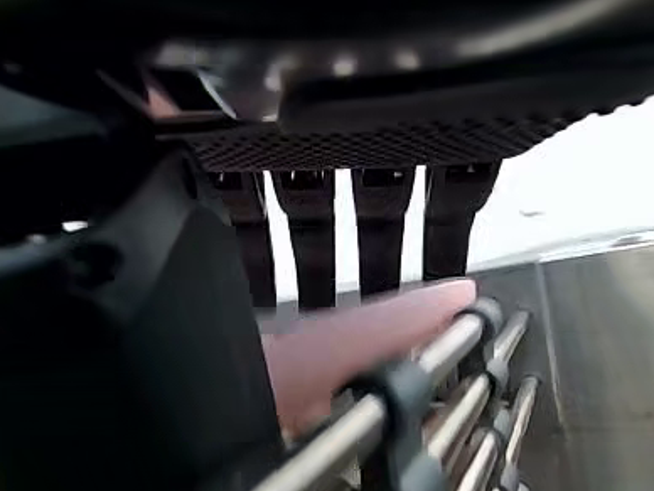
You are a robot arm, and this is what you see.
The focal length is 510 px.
farther one between the spot at pixel (x=390, y=407) and the pink cup seen at (x=354, y=338) ... the pink cup seen at (x=354, y=338)
farther one between the spot at pixel (x=462, y=145) and the spot at pixel (x=339, y=326) ... the spot at pixel (x=339, y=326)
the spot at pixel (x=361, y=390) camera distance ... 7.0 cm
dist the spot at pixel (x=462, y=145) to the spot at pixel (x=339, y=326) ... 4.2 cm
the spot at pixel (x=418, y=64) distance from lens ... 5.8 cm
distance camera to the spot at pixel (x=267, y=453) ... 5.8 cm
the spot at pixel (x=228, y=139) camera range ... 7.3 cm
